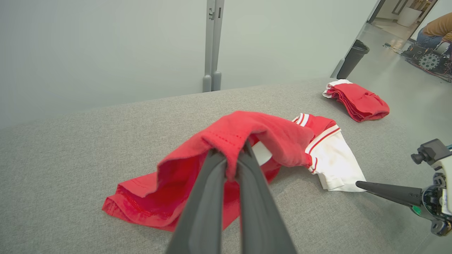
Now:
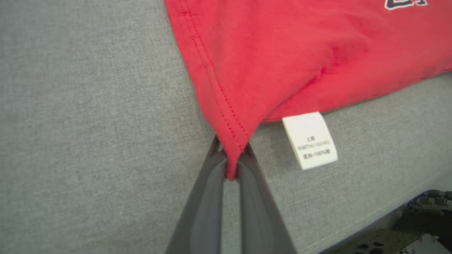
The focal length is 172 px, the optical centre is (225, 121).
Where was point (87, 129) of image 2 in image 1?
out of view
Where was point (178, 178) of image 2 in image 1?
out of view
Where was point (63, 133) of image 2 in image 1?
out of view
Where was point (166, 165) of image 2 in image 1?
out of view
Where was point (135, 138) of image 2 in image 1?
out of view
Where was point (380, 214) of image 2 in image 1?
out of view
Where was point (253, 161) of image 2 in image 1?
on the gripper
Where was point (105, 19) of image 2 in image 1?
[105, 238]
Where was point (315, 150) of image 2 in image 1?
out of view
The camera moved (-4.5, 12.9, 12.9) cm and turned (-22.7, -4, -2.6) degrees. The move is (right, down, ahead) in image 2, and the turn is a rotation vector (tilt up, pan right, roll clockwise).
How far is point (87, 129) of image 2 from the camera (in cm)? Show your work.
Match in image 1: out of view, so can't triangulate
Estimated depth ≈ 10.7 cm
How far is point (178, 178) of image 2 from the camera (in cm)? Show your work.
Match in image 1: out of view, so can't triangulate
Estimated depth ≈ 10.7 cm
